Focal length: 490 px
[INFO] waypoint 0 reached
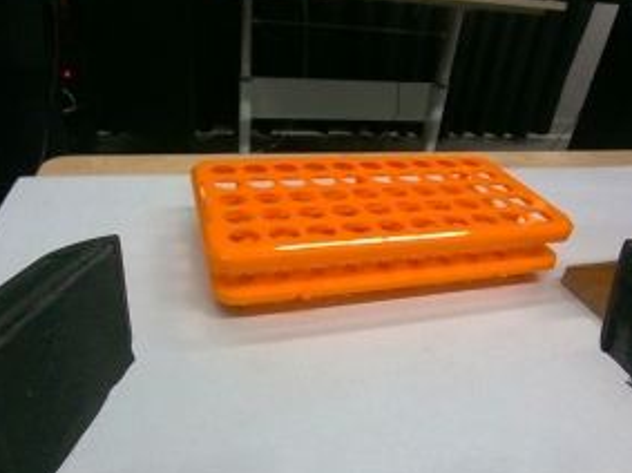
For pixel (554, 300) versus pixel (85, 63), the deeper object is pixel (85, 63).
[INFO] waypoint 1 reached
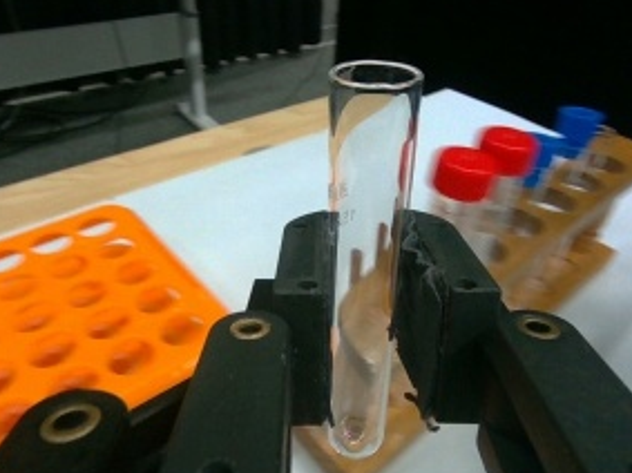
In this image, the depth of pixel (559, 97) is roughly 39.1 inches.
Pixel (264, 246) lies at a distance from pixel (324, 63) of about 90.5 inches.
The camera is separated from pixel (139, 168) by 17.0 inches.
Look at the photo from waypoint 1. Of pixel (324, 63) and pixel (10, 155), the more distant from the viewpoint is pixel (324, 63).
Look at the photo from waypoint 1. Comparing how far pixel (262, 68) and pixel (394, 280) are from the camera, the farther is pixel (262, 68).
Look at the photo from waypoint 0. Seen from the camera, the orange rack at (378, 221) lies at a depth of 11.9 inches.
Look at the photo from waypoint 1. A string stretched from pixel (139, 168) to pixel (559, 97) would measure 35.2 inches.
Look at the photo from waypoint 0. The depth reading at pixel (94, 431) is 8.3 inches.
